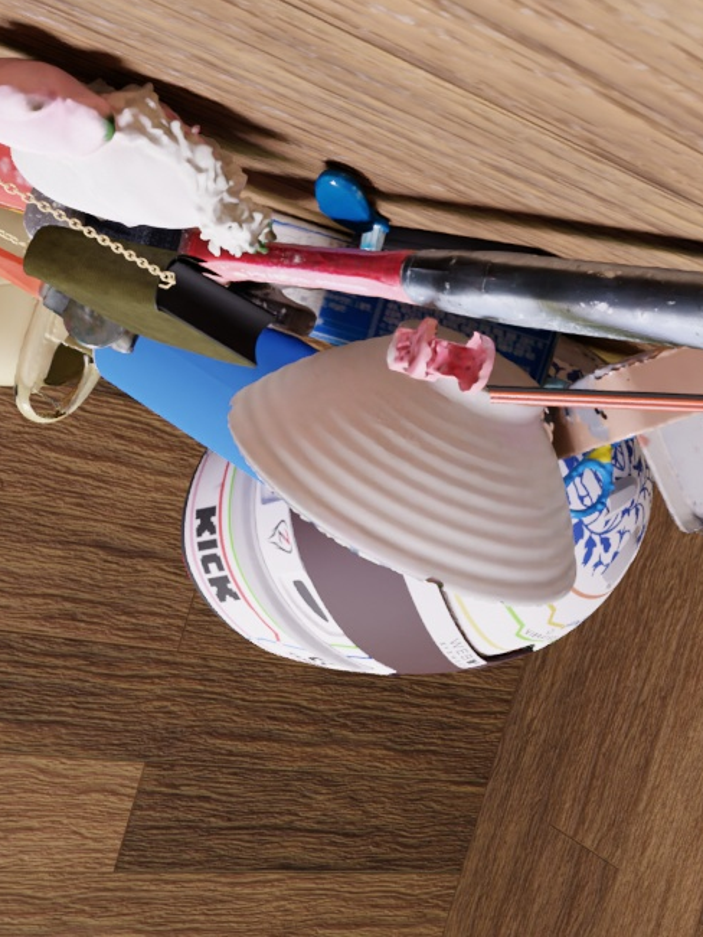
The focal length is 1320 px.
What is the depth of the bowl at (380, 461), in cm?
59.6
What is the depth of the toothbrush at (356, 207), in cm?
51.1
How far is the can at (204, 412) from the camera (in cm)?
74.4
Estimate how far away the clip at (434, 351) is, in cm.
46.0
